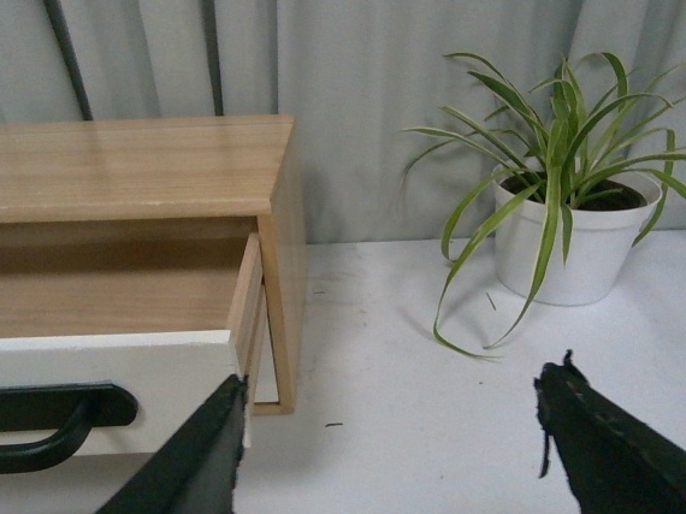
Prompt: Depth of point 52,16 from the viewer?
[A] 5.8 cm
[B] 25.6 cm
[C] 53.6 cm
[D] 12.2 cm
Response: C

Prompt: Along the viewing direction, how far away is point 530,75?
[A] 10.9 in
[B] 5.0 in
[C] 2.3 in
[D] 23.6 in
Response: D

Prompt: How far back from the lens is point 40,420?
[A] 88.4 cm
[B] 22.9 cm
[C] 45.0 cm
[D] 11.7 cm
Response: B

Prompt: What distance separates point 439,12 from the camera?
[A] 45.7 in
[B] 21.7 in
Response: B

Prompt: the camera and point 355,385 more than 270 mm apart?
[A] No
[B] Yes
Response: B

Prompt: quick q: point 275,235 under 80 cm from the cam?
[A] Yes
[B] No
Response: A

